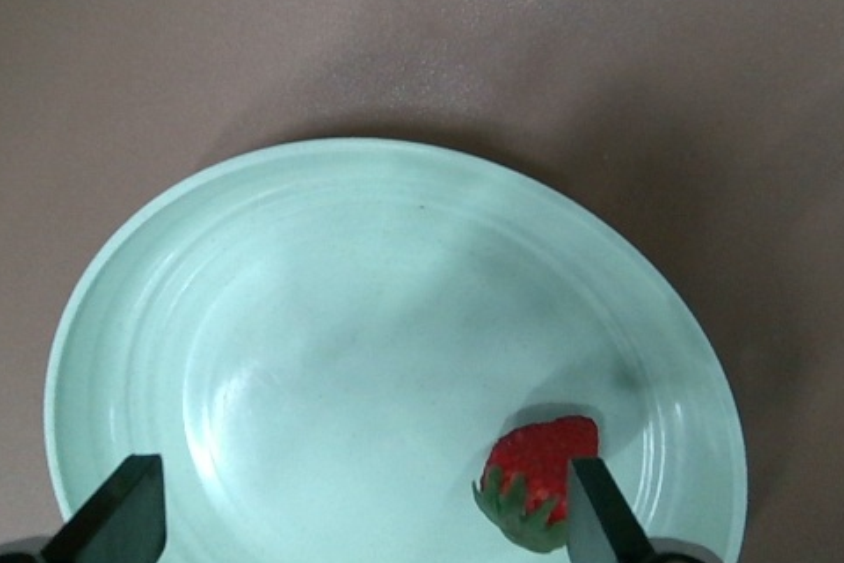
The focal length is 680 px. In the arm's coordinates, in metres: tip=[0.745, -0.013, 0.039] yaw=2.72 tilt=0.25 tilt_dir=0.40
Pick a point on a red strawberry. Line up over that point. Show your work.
Red strawberry: at (521, 495)
Spot straight below the gripper: (399, 388)
Error right in the image ≈ 0.037 m
Error up in the image ≈ -0.019 m
Image right, in the arm's axes = (cos(yaw), sin(yaw)) = (cos(2.72), sin(2.72)) = (-0.912, 0.409)
Image up, in the arm's axes = (-sin(yaw), cos(yaw)) = (-0.409, -0.912)
Move = error right · image right + error up · image up = 0.037 · (-0.912, 0.409) + (-0.019) · (-0.409, -0.912) = (-0.026, 0.032) m
Target = tip + move = (0.745, -0.013) + (-0.026, 0.032) = (0.719, 0.019) m
Distance to move = √((-0.026)² + 0.032²) = 0.041 m
Already lined up (within 0.02 m)? 0.041 ≥ 0.02, so no
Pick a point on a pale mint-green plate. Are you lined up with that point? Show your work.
Pale mint-green plate: at (326, 319)
Spot straight below the gripper: (399, 388)
Error right in the image ≈ -0.021 m
Error up in the image ≈ 0.021 m
Image right, in the arm's axes = (cos(yaw), sin(yaw)) = (cos(2.72), sin(2.72)) = (-0.912, 0.409)
Image up, in the arm's axes = (-sin(yaw), cos(yaw)) = (-0.409, -0.912)
Move = error right · image right + error up · image up = -0.021 · (-0.912, 0.409) + 0.021 · (-0.409, -0.912) = (0.011, -0.028) m
Target = tip + move = (0.745, -0.013) + (0.011, -0.028) = (0.756, -0.041) m
Distance to move = √(0.011² + (-0.028)²) = 0.030 m
Lined up (within 0.02 m)? 0.030 ≥ 0.02, so no
